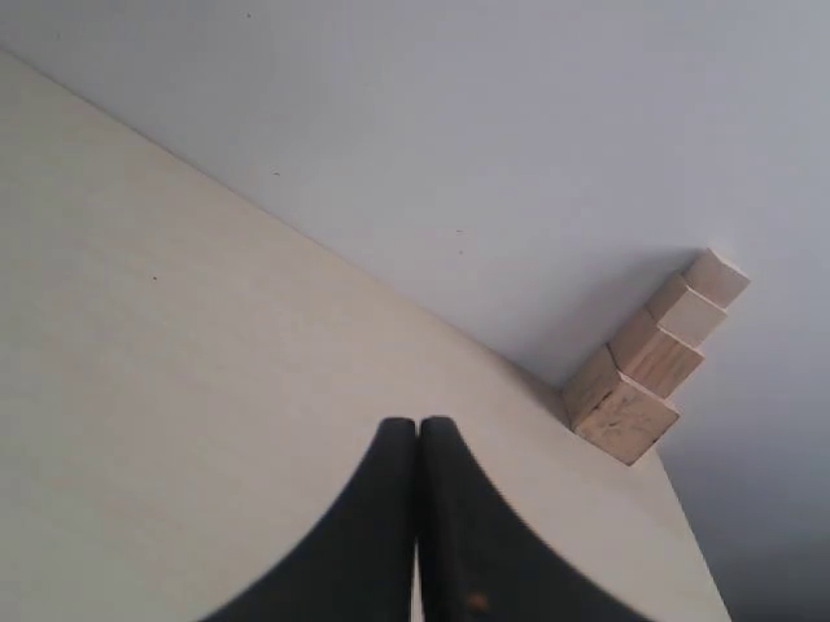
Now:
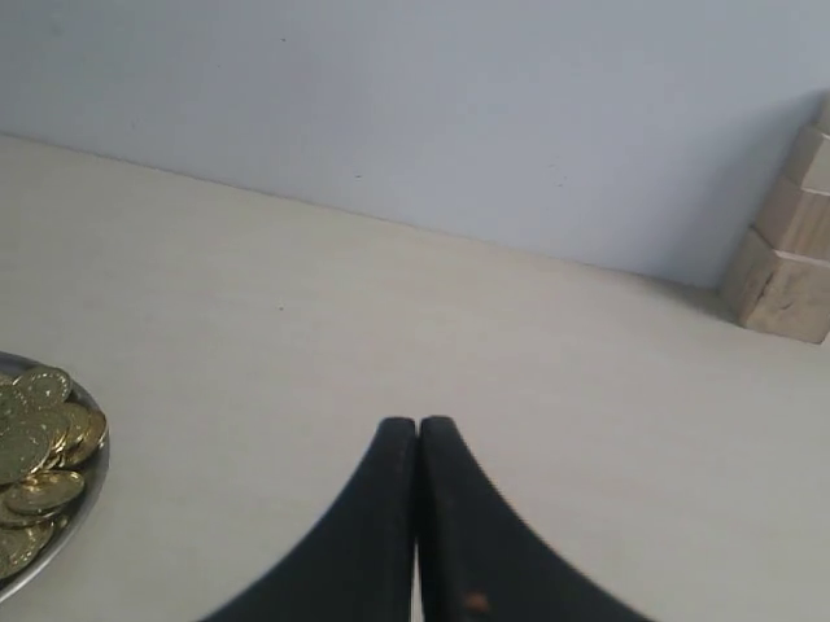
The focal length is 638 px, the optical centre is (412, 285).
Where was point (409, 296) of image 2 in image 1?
[285, 306]
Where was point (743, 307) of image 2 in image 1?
[578, 414]
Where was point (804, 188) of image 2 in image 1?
[659, 326]
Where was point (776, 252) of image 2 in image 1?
[620, 373]
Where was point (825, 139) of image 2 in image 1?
[688, 290]
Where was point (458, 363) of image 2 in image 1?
[314, 388]
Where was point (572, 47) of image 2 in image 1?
[510, 132]
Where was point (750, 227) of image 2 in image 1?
[604, 344]
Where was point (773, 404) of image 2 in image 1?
[580, 509]
